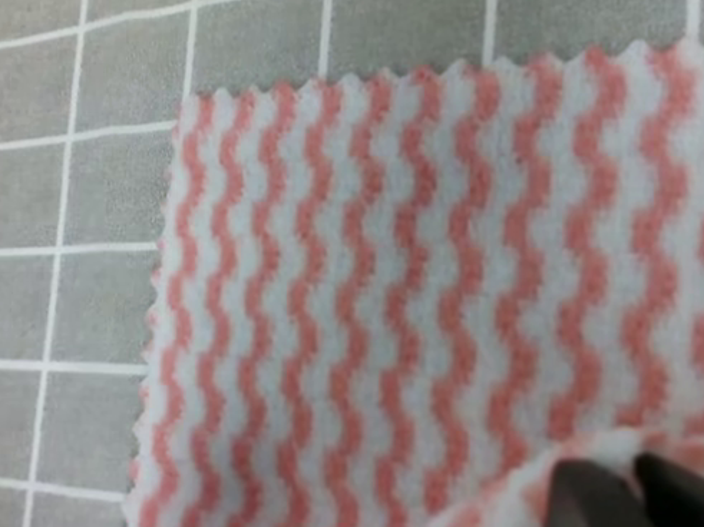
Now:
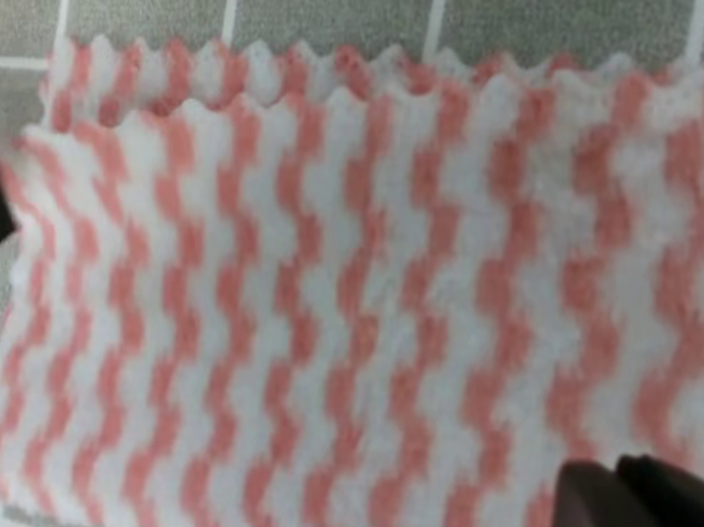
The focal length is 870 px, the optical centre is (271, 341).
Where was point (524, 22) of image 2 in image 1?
[558, 26]
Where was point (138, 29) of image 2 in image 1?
[250, 83]
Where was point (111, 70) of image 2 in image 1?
[230, 112]
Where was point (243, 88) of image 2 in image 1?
[339, 109]
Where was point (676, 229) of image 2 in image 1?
[701, 149]
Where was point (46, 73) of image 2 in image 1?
[176, 125]
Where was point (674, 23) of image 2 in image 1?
[675, 8]
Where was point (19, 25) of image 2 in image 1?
[151, 98]
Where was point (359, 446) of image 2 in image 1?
[465, 363]
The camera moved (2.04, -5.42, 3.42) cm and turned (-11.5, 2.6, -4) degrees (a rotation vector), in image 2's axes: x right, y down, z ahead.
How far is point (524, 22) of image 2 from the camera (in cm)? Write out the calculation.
In image 1: (558, 26)
Lens distortion: small
Corrected for the turn = (558, 26) rotated by (11.5, -2.6, 4) degrees = (570, -161)
Parallax in y = -161 - 22 = -183 px
Pixels from centre = -161 - 341 = -502 px
Depth = (focal length * move down - pixels from centre * move ahead) / parallax = (870 * (-5.42) - (-502) * 3.42) / (-183) = (-4715.4 - (-1716.84)) / (-183) = -2998.56 / (-183) = 16.4 cm
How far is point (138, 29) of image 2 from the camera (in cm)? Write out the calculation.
In image 1: (250, 83)
Lens distortion: small
Corrected for the turn = (250, 83) rotated by (11.5, -2.6, 4) degrees = (233, -125)
Parallax in y = -125 - 29 = -154 px
Pixels from centre = -125 - 341 = -466 px
Depth = (focal length * move down - pixels from centre * move ahead) / parallax = (870 * (-5.42) - (-466) * 3.42) / (-154) = (-4715.4 - (-1593.72)) / (-154) = -3121.68 / (-154) = 20.3 cm
